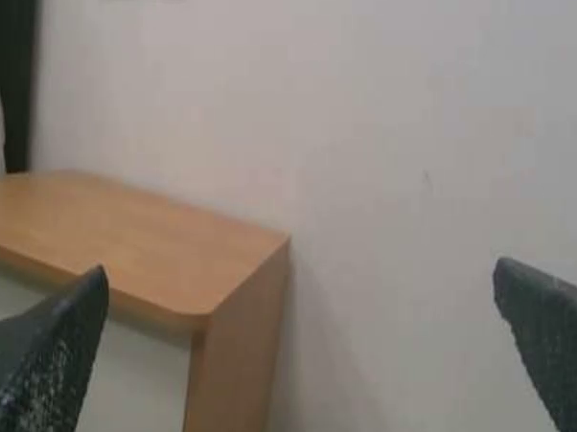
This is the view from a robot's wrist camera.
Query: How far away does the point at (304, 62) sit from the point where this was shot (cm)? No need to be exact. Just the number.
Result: 69
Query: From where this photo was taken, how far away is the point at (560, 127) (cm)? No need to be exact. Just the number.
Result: 63
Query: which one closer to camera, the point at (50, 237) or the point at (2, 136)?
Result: point at (50, 237)
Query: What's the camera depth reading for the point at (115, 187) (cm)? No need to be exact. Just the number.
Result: 73
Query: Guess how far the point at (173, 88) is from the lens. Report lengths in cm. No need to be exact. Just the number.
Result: 73
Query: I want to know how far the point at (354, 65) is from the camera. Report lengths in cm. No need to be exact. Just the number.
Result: 68
